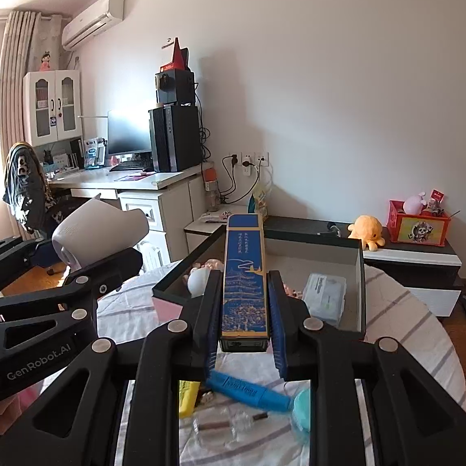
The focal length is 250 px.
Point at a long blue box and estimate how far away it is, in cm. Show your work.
Position in the image: (245, 282)
Opposite edges: (223, 282), (266, 282)
Apparent span = 266 - 223 = 43 px
Real span: about 1.8 cm
Distance from the camera = focal length * real span / apparent span = 250 * 1.8 / 43 = 10.5 cm
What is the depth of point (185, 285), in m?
0.388
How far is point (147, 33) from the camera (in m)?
1.461
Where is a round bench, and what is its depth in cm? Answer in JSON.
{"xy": [423, 327], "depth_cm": 26.6}
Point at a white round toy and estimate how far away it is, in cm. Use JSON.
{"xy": [197, 280], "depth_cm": 33.0}
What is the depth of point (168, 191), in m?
1.230
